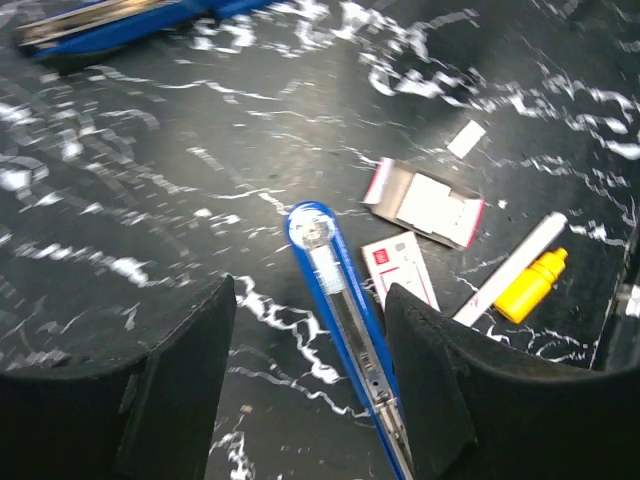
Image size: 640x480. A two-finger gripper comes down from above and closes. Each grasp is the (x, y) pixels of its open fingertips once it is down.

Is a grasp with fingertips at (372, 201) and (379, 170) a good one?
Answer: No

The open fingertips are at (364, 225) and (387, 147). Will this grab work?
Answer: Yes

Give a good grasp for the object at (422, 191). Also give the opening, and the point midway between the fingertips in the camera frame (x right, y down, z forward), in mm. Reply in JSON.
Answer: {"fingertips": [[363, 179], [478, 228]], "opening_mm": 90, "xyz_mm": [78, -28, 282]}

